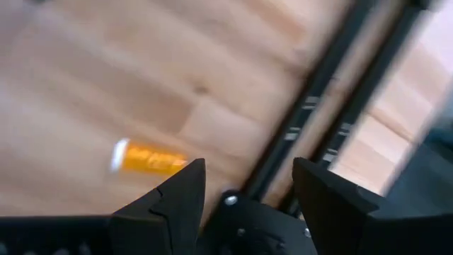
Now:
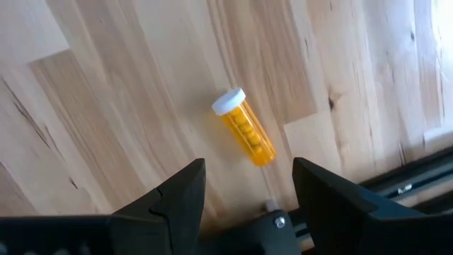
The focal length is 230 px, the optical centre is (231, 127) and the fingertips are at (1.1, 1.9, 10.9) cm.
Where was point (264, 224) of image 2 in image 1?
[223, 206]
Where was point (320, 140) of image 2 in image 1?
[217, 119]
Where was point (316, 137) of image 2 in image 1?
[211, 120]
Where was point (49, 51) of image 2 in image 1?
out of view
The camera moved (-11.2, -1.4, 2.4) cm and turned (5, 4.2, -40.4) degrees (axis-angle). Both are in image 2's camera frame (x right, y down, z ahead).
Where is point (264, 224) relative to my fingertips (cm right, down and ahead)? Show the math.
Match in image 1: (223, 206)
Lens distortion: small
Without the rotation = (223, 206) rotated by (-5, -4.2, 40.4) degrees = (148, 197)
Parallax in x = 148 - 264 = -116 px
Pixels from centre = 148 - 231 = -83 px
Depth = (focal length * move right - pixels from centre * move ahead) / parallax = (230 * (-11.2) - (-83) * 2.4) / (-116) = (-2576 - (-199.2)) / (-116) = -2376.8 / (-116) = 20.5 cm
Right of the camera = (x - centre x) * depth / focal length = (264 - 231) * 20.5 / 230 = 2.9 cm
Down from the camera = (y - centre y) * depth / focal length = (224 - 127) * 20.5 / 230 = 8.6 cm
From the fingertips = (right, down, depth) - fingertips = (2.9, 8.6, 20.5) - (1.1, 1.9, 10.9) = (1.8, 6.7, 9.6) cm
Between the fingers? no
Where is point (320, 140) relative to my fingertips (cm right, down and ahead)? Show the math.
Match in image 1: (217, 119)
Lens distortion: small
Without the rotation = (217, 119) rotated by (-5, -4.2, 40.4) degrees = (203, 125)
Parallax in x = 203 - 320 = -117 px
Pixels from centre = 203 - 231 = -28 px
Depth = (focal length * move right - pixels from centre * move ahead) / parallax = (230 * (-11.2) - (-28) * 2.4) / (-117) = (-2576 - (-67.2)) / (-117) = -2508.8 / (-117) = 21.4 cm
Right of the camera = (x - centre x) * depth / focal length = (320 - 231) * 21.4 / 230 = 8.3 cm
Down from the camera = (y - centre y) * depth / focal length = (140 - 127) * 21.4 / 230 = 1.2 cm
From the fingertips = (right, down, depth) - fingertips = (8.3, 1.2, 21.4) - (1.1, 1.9, 10.9) = (7.2, -0.7, 10.5) cm
Between the fingers? no
